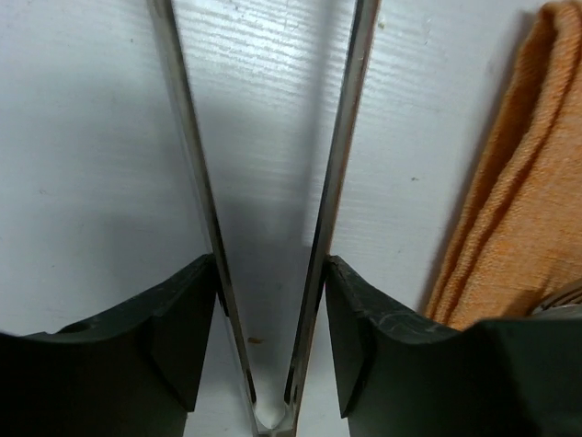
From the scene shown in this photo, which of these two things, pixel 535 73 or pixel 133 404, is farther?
pixel 535 73

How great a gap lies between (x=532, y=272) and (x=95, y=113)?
194 millimetres

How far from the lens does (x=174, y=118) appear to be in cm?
12.9

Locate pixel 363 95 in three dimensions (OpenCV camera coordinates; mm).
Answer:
(28, -47, 139)

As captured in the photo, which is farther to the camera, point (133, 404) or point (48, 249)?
point (48, 249)

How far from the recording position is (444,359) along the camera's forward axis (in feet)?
0.143

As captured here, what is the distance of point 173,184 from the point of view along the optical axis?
0.136m

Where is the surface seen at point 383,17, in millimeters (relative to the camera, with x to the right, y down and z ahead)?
(34, -73, 131)

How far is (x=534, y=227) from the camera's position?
151 millimetres

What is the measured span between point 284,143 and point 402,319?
0.082 meters

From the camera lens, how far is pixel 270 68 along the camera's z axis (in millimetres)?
130

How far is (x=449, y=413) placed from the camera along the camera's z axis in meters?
0.044

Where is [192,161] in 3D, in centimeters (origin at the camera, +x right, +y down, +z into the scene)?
(-3.7, -2.1, 13.5)

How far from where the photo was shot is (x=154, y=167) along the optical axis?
0.436ft

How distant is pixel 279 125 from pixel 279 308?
7.9 centimetres

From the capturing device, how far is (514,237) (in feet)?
0.486

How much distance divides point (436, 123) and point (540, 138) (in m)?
0.036

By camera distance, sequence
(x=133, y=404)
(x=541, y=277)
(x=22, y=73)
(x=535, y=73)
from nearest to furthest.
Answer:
(x=133, y=404)
(x=22, y=73)
(x=535, y=73)
(x=541, y=277)

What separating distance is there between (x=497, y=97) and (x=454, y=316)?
94 mm

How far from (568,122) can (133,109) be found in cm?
15.4

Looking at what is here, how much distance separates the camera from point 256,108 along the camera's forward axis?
0.133 metres

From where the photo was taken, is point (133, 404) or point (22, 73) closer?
point (133, 404)

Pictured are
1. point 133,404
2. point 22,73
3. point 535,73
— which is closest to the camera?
point 133,404
